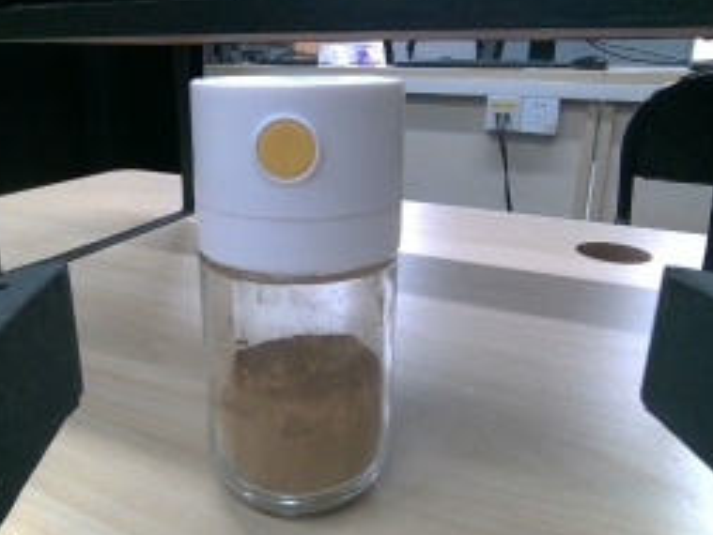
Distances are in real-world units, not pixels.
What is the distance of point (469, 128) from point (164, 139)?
0.871 meters

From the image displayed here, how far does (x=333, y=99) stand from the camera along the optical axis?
0.147 metres

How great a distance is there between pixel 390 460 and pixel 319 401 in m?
0.062

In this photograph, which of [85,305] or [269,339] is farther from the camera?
[85,305]

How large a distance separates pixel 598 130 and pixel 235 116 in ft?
5.263

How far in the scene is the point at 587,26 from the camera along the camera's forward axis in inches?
8.17

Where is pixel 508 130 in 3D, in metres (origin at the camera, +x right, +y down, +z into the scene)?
(0.403, -0.367, 1.668)

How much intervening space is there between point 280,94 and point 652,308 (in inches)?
12.06

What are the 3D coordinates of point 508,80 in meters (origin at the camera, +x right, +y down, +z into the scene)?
(0.396, -0.494, 1.631)

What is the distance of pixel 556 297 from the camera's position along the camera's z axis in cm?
38.6

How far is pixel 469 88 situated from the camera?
1666mm

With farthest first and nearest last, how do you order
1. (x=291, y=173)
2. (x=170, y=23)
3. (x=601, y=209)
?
(x=601, y=209), (x=170, y=23), (x=291, y=173)

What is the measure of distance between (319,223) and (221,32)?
146 millimetres

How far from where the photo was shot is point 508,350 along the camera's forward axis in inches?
12.49

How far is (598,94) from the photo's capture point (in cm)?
154.8

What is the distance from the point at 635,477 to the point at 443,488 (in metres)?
0.069

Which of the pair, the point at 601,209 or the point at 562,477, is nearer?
the point at 562,477

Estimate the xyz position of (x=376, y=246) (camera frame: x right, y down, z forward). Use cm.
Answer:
(0.5, -0.6, 16.9)

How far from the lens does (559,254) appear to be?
1.529 ft

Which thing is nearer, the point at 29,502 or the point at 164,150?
the point at 29,502

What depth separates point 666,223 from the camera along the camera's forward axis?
158.0 cm

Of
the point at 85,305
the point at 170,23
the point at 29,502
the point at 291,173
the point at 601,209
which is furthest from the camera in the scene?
the point at 601,209

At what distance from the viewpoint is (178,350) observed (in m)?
0.304
